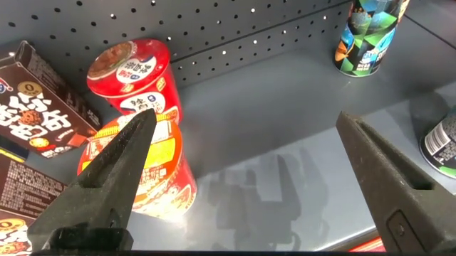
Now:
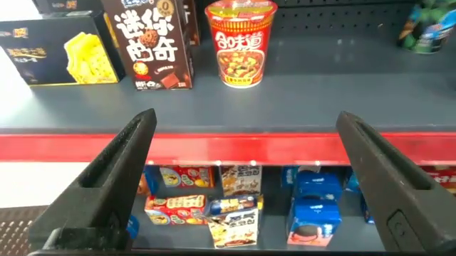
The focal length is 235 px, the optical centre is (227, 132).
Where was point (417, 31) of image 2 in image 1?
[354, 55]
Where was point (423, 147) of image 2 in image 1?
hidden
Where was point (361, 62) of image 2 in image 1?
[303, 113]
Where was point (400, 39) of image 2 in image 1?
[337, 61]
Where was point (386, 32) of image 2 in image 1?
[317, 40]
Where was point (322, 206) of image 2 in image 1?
hidden
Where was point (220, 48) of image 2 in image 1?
hidden
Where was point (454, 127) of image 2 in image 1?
hidden
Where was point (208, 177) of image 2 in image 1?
hidden
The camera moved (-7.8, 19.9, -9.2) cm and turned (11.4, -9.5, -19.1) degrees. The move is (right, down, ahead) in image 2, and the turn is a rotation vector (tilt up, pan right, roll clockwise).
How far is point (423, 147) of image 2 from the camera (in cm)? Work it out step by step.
In image 1: hidden, so can't triangulate
Depth by eye ≈ 27.5 cm
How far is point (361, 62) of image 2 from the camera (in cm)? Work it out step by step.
In image 1: (303, 113)
Lens distortion: small
Without the rotation = (303, 113) rotated by (-11.4, 9.5, 19.1) degrees = (344, 195)
Shift in y = 195 - 62 = 133 px
Pixels from centre = 195 - 132 = 63 px
Depth = (focal length · move down - pixels from centre · move ahead) / shift = (235 · 19.9 - 63 · (-9.2)) / 133 = (4676.5 - (-579.6)) / 133 = 5256.1 / 133 = 39.5 cm
